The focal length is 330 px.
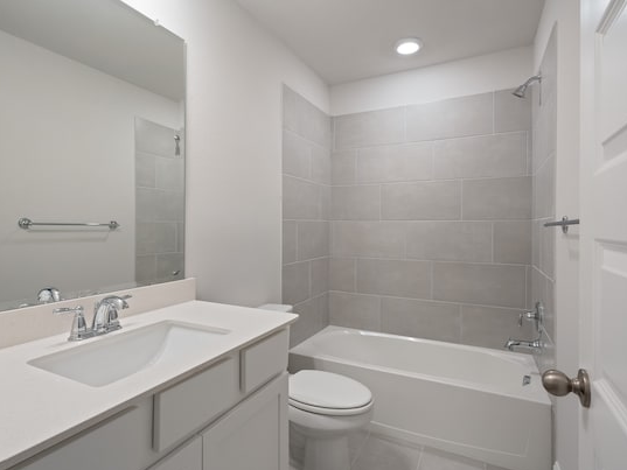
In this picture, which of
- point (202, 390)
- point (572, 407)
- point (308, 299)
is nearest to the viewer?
point (202, 390)

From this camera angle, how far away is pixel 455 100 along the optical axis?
2458 millimetres

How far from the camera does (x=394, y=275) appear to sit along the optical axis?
2.70 meters

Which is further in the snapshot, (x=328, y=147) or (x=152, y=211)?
(x=328, y=147)

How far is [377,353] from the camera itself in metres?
2.65

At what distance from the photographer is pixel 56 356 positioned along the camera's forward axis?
3.05 feet

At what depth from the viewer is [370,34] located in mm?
2131

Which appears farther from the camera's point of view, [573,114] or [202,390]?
[573,114]

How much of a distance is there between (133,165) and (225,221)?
55 cm

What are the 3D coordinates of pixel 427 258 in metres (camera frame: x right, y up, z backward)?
(0.88, -0.18, -2.59)

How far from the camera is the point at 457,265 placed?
2501 millimetres

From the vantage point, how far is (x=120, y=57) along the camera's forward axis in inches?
51.2

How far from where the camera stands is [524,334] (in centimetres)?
231

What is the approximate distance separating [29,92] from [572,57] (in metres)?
2.04

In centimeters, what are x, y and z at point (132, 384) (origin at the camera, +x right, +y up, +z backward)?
(-40, -33, -75)

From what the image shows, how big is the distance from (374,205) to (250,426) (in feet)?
6.61

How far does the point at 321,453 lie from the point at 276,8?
2374 mm

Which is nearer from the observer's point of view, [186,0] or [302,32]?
[186,0]

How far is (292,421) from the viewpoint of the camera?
5.25 ft

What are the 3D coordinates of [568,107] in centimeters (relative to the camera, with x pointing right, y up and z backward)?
(110, 55, -144)

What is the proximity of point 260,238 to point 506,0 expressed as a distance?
6.27ft

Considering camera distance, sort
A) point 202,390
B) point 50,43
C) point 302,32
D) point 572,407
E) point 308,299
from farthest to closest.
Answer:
1. point 308,299
2. point 302,32
3. point 572,407
4. point 50,43
5. point 202,390

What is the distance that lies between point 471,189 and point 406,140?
610mm
